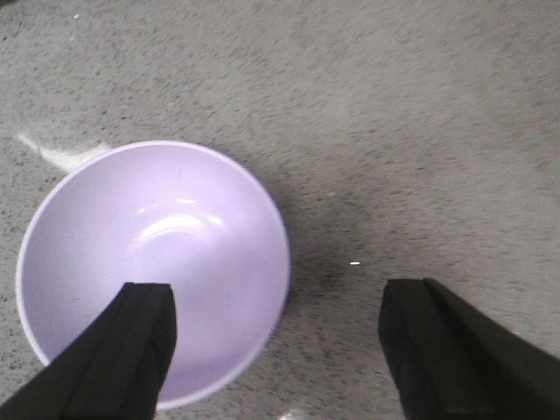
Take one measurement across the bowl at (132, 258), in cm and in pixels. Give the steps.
Actual span: about 13.5 cm
Edges: (32, 218), (278, 316)
Span in the image = sqrt((278 - 32)^2 + (316 - 218)^2) = 265 px
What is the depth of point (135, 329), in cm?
9.2
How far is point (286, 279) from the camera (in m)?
0.21
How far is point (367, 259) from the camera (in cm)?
28.1
